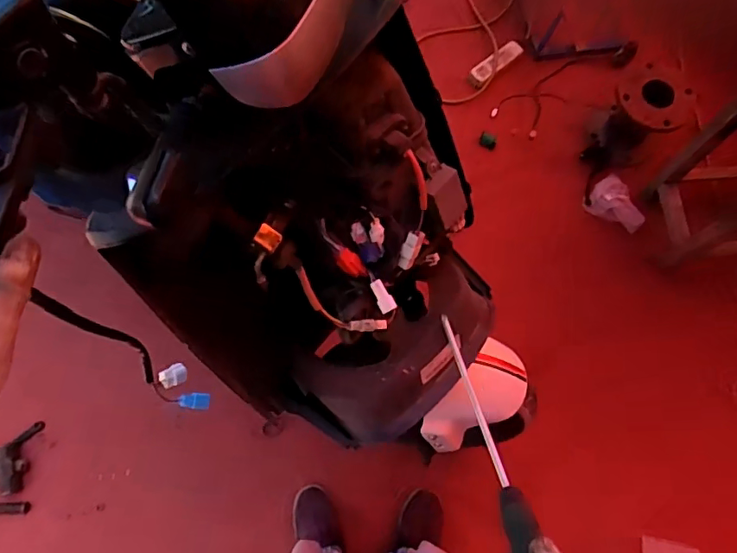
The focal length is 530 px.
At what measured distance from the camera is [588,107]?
1.546m

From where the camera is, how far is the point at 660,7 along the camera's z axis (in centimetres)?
169.2

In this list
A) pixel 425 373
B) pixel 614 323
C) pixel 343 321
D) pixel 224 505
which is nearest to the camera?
pixel 343 321

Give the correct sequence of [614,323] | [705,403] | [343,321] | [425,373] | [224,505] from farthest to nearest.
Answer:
[614,323] → [705,403] → [224,505] → [425,373] → [343,321]

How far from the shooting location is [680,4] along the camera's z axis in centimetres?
167.3

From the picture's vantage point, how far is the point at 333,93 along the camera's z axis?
0.512 m

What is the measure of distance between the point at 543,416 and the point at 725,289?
752mm

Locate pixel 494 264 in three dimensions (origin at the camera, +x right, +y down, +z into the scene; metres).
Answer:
(0.441, -0.041, 1.843)

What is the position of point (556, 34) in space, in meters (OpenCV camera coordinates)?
(0.568, -0.728, 1.587)

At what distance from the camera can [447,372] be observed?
754 mm

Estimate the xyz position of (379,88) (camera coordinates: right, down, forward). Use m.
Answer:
(0.011, -0.186, 0.523)

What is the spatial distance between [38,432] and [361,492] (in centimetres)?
78.2

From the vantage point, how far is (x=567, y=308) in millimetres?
1781

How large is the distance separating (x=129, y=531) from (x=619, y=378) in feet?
4.779

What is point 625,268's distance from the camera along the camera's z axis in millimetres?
1590

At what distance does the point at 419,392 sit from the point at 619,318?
1164 millimetres

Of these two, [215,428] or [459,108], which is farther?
[459,108]

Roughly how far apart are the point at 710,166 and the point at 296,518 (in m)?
1.601

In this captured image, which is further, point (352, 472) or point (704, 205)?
point (704, 205)

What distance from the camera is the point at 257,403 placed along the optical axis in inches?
29.42

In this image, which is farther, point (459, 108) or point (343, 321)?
point (459, 108)

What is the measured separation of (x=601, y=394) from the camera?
1.736m

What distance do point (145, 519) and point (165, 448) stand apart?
0.523 feet
